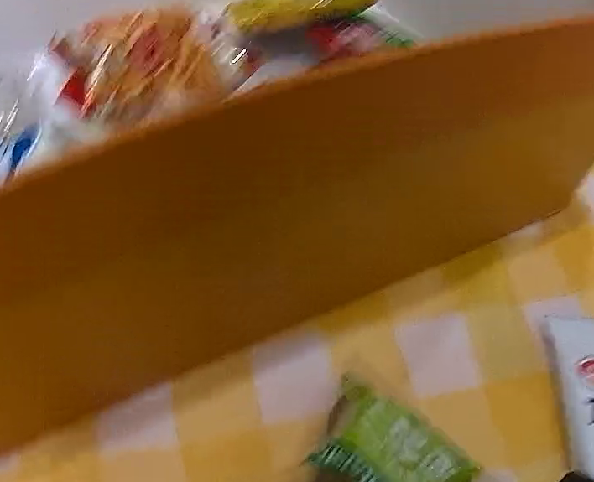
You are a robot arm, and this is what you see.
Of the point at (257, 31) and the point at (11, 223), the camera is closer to the point at (11, 223).
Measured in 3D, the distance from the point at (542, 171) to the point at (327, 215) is 0.102 m.
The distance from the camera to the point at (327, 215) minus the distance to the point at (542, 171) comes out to -0.049 m.
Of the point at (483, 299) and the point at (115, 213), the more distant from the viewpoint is the point at (483, 299).
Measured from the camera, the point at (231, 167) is 0.147 m away.
